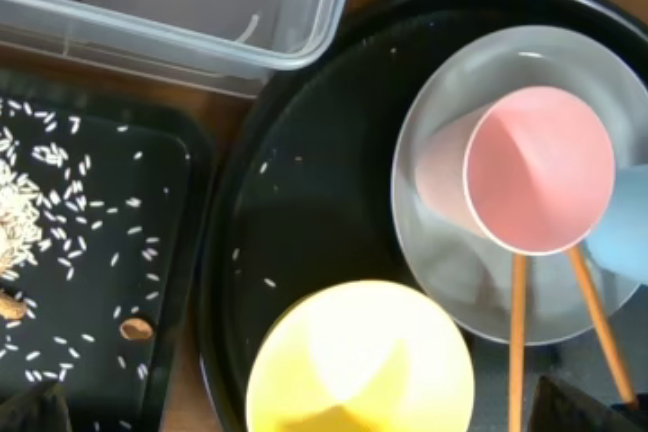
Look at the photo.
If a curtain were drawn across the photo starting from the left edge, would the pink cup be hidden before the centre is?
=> no
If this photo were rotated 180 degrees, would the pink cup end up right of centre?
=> no
